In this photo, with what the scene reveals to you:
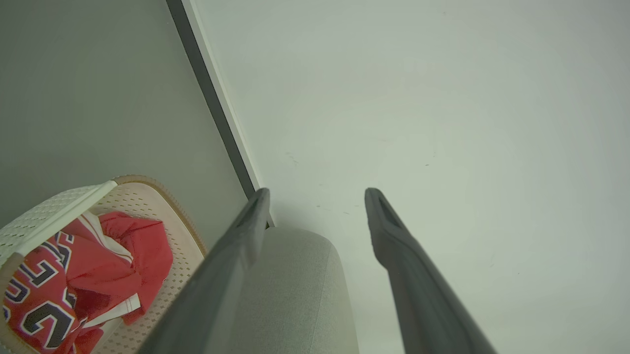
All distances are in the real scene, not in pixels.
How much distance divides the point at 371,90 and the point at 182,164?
51.2cm

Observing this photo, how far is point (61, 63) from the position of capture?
35.5 cm

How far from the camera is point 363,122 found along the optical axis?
0.62 meters

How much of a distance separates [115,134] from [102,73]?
112 millimetres

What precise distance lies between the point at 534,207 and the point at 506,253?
20.3cm

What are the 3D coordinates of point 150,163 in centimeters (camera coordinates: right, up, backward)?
(-36.9, 5.1, -51.6)

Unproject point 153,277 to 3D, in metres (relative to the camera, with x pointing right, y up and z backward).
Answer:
(-0.296, -0.166, -0.420)

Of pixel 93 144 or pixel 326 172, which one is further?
pixel 326 172

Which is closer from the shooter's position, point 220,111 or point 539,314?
point 220,111

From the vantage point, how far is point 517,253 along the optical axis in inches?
30.94

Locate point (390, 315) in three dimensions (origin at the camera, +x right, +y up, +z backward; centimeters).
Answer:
(34.4, -61.1, -110.4)

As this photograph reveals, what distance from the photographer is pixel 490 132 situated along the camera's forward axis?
58.8 cm

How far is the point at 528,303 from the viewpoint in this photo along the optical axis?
0.92 metres

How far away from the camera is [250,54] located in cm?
56.0

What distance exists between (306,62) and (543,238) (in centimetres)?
90.3

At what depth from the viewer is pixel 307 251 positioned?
715 mm

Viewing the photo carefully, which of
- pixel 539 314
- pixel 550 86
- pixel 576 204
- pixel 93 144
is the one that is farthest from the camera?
pixel 539 314

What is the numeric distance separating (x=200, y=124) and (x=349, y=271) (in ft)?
2.46

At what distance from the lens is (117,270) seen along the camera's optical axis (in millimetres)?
342

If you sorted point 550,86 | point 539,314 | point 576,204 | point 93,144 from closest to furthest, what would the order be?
1. point 93,144
2. point 550,86
3. point 576,204
4. point 539,314

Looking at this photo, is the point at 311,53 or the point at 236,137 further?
the point at 236,137

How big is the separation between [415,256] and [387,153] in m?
0.62

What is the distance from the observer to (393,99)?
1.900 feet
